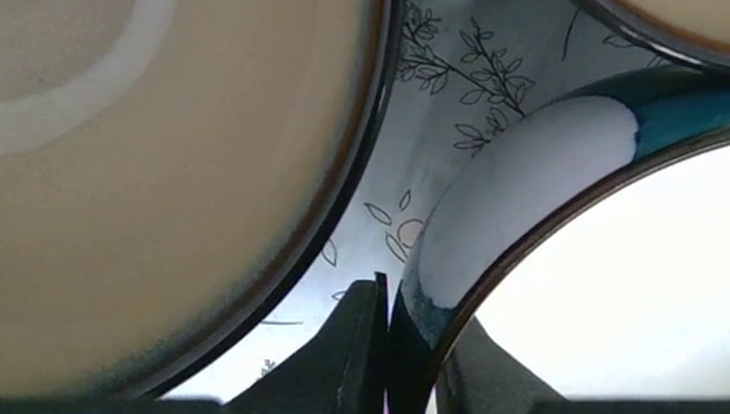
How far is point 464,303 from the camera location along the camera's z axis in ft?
0.311

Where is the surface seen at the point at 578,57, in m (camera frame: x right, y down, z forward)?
(0.047, -0.033, 0.152)

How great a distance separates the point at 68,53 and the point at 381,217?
2.79 inches

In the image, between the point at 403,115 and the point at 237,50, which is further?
the point at 403,115

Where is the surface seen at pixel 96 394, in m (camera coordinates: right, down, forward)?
(-0.035, 0.024, 0.096)

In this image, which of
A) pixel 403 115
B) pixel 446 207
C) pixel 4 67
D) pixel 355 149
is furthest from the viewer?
pixel 403 115

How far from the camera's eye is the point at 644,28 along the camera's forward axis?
9.3cm

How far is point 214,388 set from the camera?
173 mm

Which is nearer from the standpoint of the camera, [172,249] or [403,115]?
[172,249]

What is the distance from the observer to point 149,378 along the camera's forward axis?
95 millimetres

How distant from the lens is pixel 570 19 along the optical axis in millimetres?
149

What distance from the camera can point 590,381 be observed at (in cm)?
15.1

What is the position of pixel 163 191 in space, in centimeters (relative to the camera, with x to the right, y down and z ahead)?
(-3.1, -0.3, 11.4)

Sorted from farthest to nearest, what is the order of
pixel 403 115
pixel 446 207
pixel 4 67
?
pixel 403 115 → pixel 4 67 → pixel 446 207

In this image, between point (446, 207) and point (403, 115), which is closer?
point (446, 207)

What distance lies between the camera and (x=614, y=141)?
94 mm

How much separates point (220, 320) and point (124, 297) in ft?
0.061

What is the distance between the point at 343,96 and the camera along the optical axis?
85mm

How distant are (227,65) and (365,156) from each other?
0.126 feet

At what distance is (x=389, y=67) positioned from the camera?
3.29 inches

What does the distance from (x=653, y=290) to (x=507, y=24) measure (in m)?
0.064

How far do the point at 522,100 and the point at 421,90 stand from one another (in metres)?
0.023

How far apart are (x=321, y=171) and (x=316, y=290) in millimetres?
82
